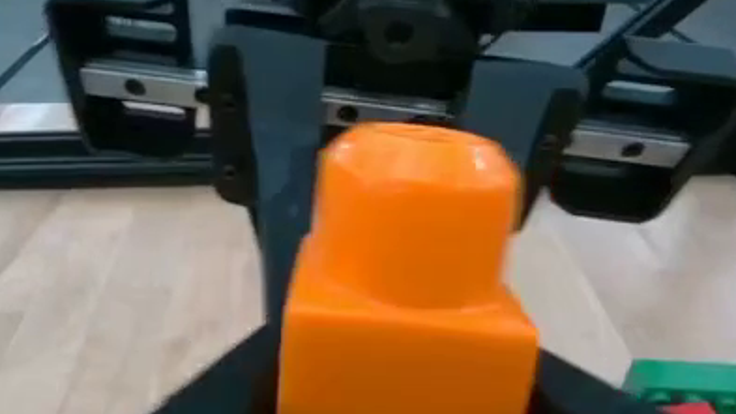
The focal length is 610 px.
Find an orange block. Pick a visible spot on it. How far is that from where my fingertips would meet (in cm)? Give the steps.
Where the fingertips would meet: pixel (372, 343), depth ≈ 11.0 cm
Orange block: pixel (409, 332), depth ≈ 7.3 cm
Ahead = object depth − fingertip depth = 7.3 − 11.0 = -3.7 cm
Right of the fingertips ≈ 0.1 cm
Down from the fingertips ≈ -0.8 cm
Straight-line distance = √(ahead² + right² + down²) = √((-3.7)² + 0.1² + (-0.8)²) = 3.8 cm
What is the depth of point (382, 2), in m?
0.162
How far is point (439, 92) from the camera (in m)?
0.174
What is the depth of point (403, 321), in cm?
7.3
